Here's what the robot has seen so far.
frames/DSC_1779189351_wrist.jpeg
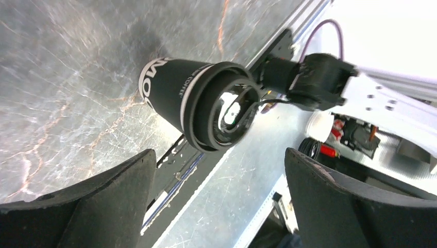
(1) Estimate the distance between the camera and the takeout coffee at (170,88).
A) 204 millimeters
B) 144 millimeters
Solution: A)
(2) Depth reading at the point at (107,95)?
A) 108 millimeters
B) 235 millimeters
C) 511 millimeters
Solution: B)
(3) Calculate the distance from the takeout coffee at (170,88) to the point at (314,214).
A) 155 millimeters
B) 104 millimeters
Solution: A)
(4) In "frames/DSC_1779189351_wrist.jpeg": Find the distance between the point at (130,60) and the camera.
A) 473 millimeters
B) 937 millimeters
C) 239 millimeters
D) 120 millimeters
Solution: C)
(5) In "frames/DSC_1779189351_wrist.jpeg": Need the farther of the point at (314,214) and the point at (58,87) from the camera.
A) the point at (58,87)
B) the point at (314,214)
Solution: A)
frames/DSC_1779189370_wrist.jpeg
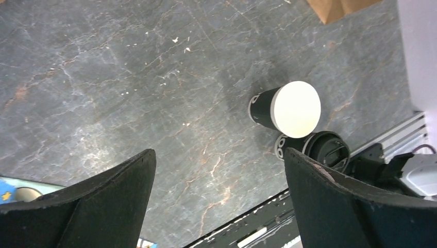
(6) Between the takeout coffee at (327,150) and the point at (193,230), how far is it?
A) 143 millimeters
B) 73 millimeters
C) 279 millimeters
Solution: C)
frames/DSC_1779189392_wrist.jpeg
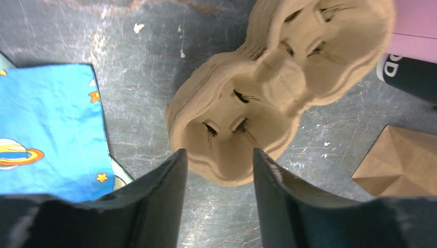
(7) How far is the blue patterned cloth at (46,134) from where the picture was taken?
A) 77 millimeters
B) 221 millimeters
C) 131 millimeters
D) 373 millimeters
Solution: B)
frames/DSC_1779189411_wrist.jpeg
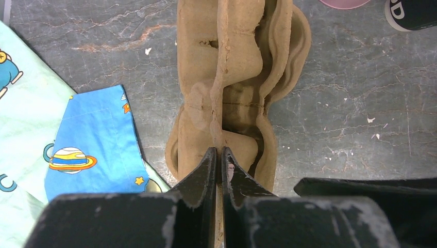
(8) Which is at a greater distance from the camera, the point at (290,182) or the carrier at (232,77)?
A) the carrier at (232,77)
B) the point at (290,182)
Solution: B)
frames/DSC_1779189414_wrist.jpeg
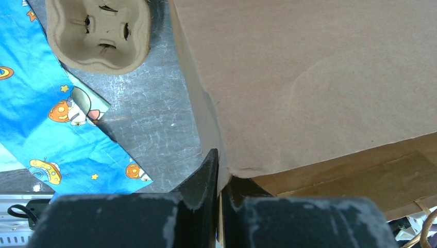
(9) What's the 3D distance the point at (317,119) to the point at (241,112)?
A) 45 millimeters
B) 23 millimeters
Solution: A)
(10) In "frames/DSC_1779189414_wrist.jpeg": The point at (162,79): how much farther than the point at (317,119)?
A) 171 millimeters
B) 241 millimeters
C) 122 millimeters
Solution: B)
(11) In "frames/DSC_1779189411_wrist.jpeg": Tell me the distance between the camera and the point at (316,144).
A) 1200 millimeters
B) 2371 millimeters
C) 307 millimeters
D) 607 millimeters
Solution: C)
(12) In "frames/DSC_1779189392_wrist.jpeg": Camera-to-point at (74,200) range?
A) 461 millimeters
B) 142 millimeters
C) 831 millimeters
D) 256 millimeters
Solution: D)
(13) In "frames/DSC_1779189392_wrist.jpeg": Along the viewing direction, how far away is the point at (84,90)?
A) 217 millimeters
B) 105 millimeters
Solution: A)
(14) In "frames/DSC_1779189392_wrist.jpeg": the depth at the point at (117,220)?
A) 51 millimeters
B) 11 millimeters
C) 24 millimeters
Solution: A)
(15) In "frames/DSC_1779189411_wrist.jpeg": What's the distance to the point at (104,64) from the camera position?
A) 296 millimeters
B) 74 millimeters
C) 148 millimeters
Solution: A)
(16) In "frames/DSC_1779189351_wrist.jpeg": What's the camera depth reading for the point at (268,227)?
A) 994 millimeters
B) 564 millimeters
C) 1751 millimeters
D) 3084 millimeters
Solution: A)
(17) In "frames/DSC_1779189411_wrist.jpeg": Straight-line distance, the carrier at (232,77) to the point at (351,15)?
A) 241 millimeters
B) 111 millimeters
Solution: A)
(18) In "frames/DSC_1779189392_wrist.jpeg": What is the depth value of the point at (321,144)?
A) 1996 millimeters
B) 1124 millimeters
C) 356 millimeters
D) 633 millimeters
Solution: C)
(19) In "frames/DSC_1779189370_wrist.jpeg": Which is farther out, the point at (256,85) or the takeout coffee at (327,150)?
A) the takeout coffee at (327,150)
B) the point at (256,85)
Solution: B)
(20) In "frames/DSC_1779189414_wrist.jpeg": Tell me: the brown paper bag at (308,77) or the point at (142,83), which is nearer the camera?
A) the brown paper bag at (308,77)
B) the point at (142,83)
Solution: A)
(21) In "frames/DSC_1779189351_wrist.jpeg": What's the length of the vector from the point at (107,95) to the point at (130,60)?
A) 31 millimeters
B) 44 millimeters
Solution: B)
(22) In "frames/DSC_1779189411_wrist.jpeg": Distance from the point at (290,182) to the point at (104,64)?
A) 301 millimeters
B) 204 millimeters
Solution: A)
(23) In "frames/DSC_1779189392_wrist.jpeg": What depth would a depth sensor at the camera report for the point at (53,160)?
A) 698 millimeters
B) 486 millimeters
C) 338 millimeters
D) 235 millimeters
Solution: D)
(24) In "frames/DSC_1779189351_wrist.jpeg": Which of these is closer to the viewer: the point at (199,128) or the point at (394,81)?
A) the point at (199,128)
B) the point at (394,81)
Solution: A)
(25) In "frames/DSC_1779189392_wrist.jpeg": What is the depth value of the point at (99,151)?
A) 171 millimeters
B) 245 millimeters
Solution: B)
